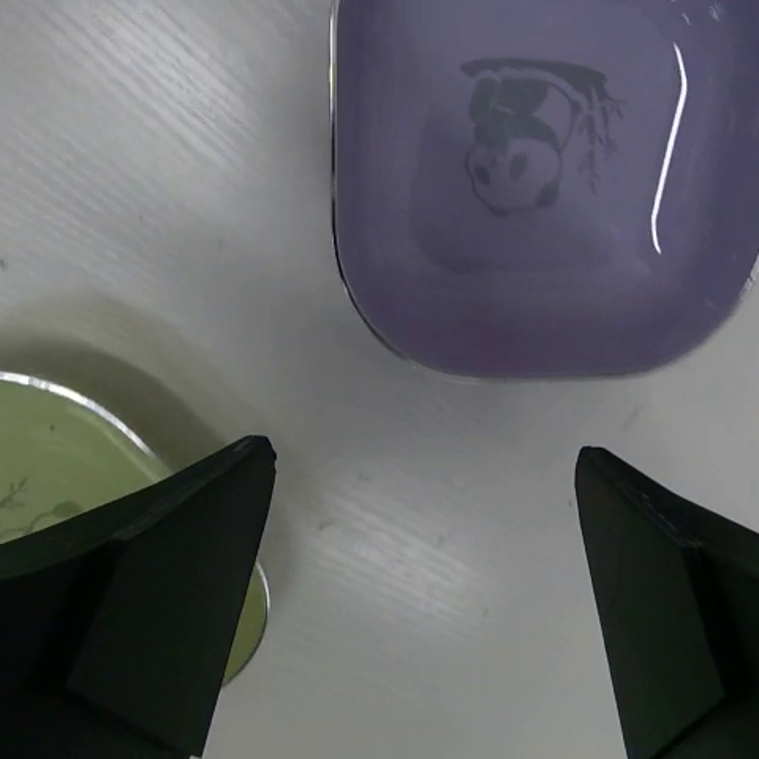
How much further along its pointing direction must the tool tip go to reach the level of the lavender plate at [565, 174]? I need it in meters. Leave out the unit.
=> 0.112
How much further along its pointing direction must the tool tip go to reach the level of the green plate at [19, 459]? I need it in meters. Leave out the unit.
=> 0.030
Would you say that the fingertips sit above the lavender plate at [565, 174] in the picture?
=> no
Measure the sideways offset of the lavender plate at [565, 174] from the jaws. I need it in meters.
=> right: 0.047
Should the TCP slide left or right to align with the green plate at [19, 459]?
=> left
